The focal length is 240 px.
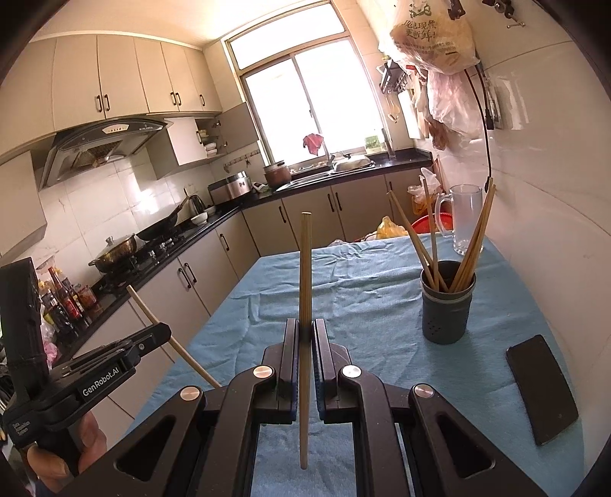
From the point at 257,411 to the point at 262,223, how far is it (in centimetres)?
178.0

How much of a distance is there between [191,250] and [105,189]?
2.764 feet

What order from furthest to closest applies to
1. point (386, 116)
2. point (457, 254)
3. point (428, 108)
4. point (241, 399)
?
1. point (386, 116)
2. point (428, 108)
3. point (457, 254)
4. point (241, 399)

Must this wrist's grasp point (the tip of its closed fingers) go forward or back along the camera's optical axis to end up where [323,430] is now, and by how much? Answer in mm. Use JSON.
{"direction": "forward", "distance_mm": 110}

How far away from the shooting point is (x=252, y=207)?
173.1 cm

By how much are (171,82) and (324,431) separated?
2.200 metres

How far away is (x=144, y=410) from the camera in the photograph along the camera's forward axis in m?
0.309

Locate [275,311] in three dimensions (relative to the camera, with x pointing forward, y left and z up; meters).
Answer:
(0.501, 0.057, -0.101)

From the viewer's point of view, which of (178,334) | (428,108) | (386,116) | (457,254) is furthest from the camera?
(386,116)

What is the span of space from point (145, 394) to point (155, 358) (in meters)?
0.198

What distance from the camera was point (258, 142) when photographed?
1.984 m

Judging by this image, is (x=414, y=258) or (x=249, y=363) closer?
(x=249, y=363)

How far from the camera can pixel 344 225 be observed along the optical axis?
5.291 feet

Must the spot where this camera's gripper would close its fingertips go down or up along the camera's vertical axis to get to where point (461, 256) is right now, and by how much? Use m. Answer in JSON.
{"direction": "up", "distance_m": 0.054}

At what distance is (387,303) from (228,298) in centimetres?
40.6

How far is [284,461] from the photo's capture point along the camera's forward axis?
0.208 m

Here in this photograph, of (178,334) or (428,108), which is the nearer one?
(428,108)

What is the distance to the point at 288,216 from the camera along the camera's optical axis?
1697 mm

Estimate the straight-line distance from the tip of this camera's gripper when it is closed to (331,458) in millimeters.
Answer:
202

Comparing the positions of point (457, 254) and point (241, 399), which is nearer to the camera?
point (241, 399)

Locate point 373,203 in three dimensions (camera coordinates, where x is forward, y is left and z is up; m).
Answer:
(1.475, -0.481, 0.402)

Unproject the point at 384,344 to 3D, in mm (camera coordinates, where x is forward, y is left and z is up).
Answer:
(335, -130, -125)

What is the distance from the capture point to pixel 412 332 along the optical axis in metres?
0.334

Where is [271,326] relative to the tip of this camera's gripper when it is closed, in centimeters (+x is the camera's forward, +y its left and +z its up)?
(33.0, 6.1, -8.8)

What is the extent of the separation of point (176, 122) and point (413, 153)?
1.877m

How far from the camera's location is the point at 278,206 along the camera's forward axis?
1674mm

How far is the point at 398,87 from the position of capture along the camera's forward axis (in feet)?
4.061
